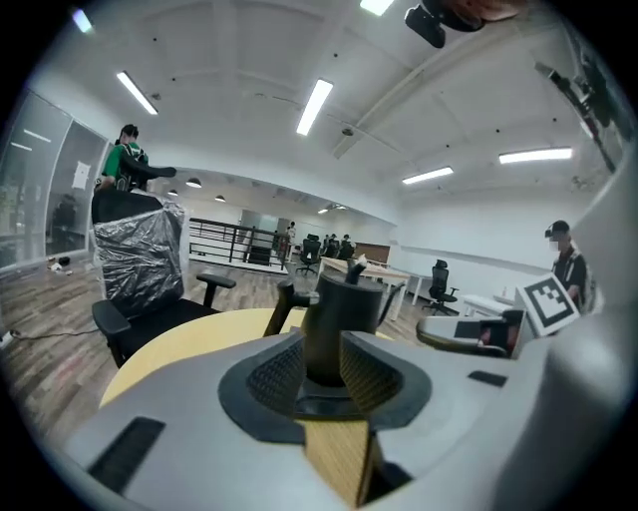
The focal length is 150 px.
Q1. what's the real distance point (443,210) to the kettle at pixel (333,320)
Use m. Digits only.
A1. 5.202

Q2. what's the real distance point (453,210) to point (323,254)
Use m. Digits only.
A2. 4.662

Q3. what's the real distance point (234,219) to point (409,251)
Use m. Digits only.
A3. 6.132

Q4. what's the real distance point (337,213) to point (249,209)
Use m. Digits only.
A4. 3.359

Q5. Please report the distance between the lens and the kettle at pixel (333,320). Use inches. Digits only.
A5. 8.0

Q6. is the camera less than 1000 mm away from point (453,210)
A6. Nope

